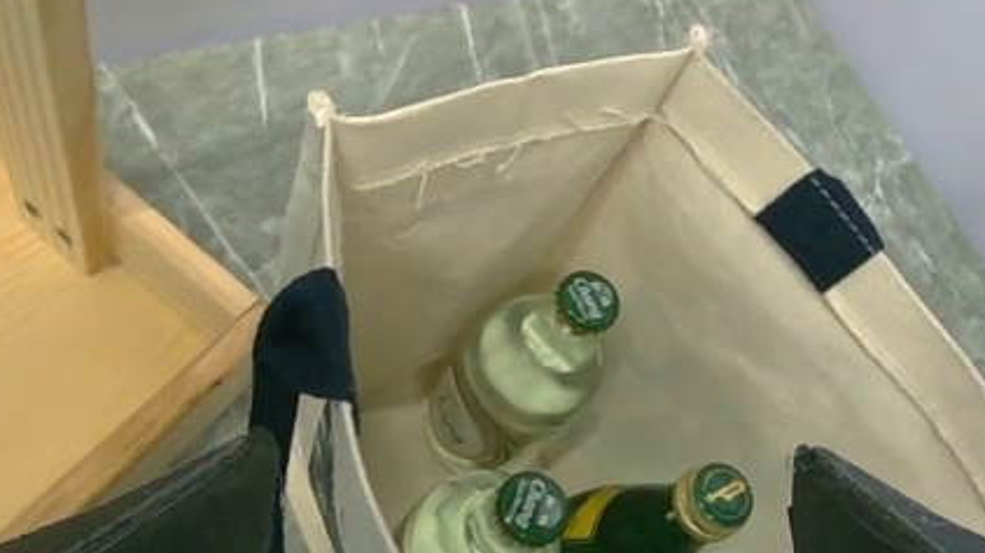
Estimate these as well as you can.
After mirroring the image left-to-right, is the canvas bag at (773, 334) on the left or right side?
left
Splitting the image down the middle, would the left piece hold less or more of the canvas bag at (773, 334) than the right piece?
less
